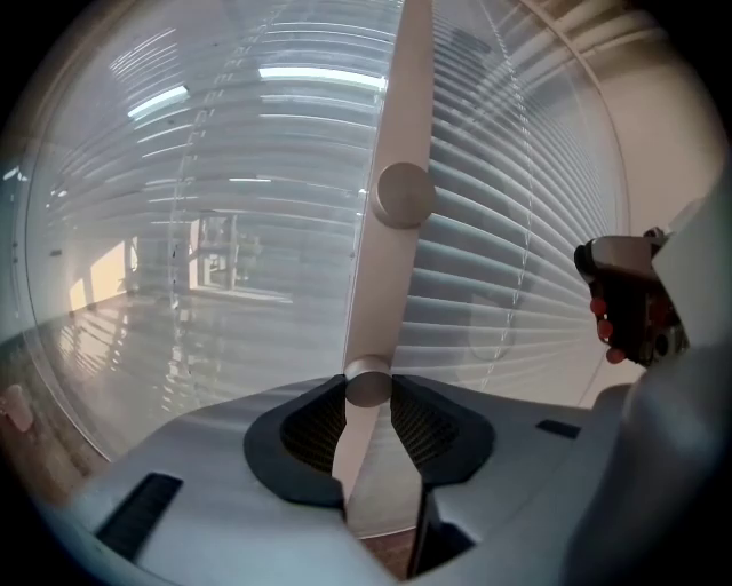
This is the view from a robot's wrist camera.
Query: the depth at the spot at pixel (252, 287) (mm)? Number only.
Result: 111
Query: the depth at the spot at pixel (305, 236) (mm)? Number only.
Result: 111
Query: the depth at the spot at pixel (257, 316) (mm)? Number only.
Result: 116
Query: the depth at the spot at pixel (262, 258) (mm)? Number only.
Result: 110
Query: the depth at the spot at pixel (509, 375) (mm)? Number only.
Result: 190
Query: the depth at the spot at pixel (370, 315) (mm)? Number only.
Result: 101
